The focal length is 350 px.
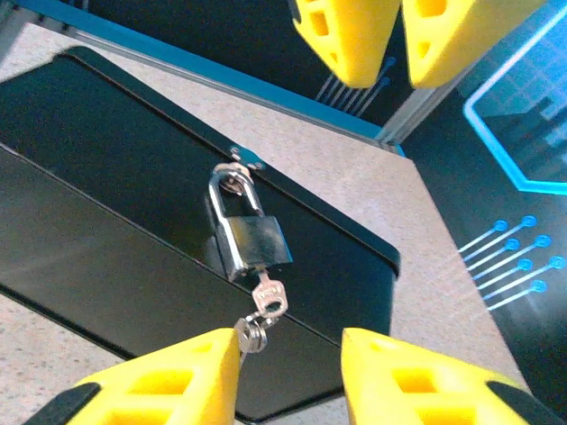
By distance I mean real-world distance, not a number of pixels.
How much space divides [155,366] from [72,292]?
185 millimetres

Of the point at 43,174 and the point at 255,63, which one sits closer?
the point at 43,174

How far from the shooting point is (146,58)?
21.56 inches

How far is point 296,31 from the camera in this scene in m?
0.614

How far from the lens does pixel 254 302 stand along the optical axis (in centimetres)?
16.9

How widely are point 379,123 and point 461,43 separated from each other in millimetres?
749

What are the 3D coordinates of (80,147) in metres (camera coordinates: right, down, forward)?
(-0.095, -0.031, 0.165)

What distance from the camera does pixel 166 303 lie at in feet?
0.646

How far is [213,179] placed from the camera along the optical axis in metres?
0.185

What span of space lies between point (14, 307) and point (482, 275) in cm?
62.4

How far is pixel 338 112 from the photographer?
75.8cm

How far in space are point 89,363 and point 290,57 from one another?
0.579 metres

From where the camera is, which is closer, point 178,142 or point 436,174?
point 178,142

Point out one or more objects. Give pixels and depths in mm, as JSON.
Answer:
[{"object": "padlock", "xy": [257, 242], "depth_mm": 165}]

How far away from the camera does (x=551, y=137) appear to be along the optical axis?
1.753 ft

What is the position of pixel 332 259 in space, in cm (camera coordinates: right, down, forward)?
(2.7, 2.7, 19.8)

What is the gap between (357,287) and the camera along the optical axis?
19.4 cm

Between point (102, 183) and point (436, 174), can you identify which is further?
point (436, 174)
